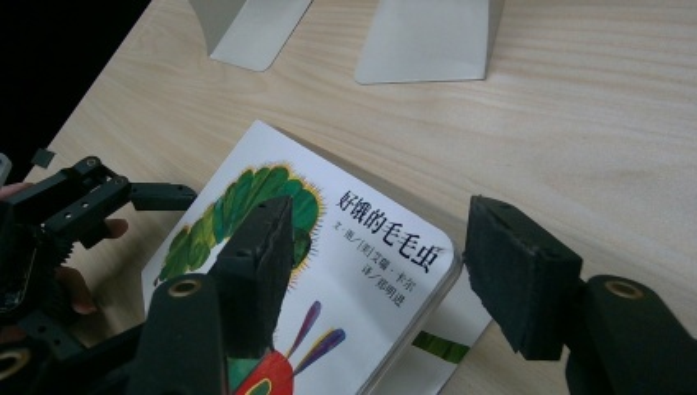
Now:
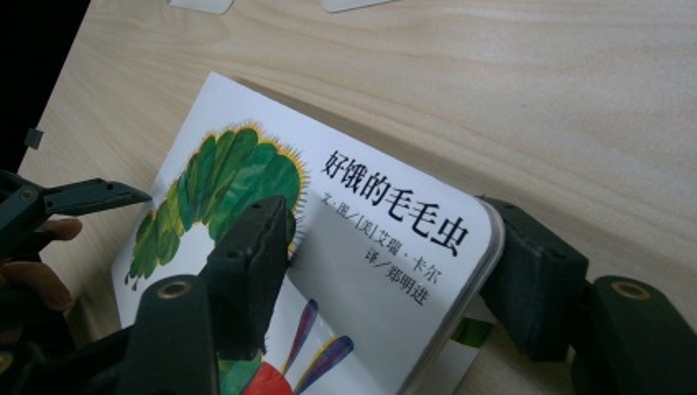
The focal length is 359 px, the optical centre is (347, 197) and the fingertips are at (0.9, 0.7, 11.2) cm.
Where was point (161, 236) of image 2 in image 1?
[194, 247]
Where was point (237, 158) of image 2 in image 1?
[269, 189]
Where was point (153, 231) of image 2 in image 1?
[186, 242]
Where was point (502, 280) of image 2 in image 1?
[496, 280]
